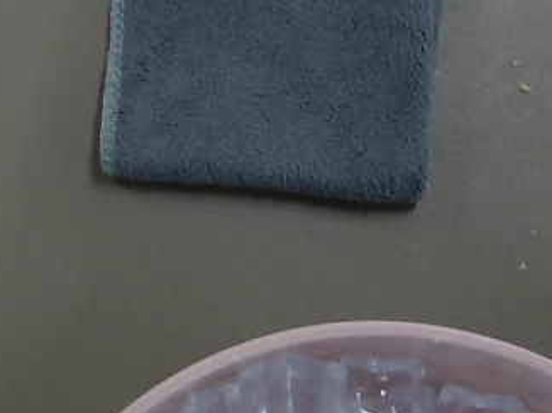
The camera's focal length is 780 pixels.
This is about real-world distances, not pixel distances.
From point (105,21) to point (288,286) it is 5.0 inches.
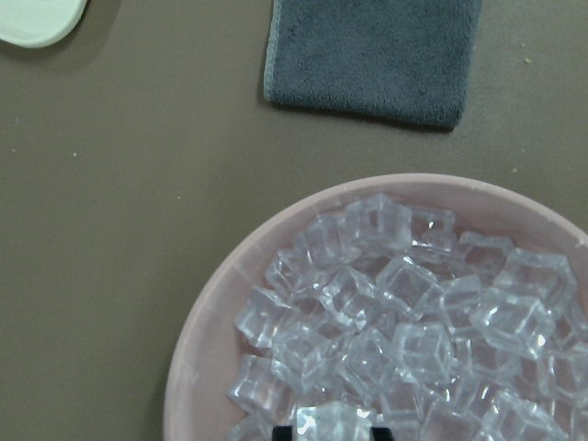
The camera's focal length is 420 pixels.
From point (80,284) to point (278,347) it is 5.7 inches.
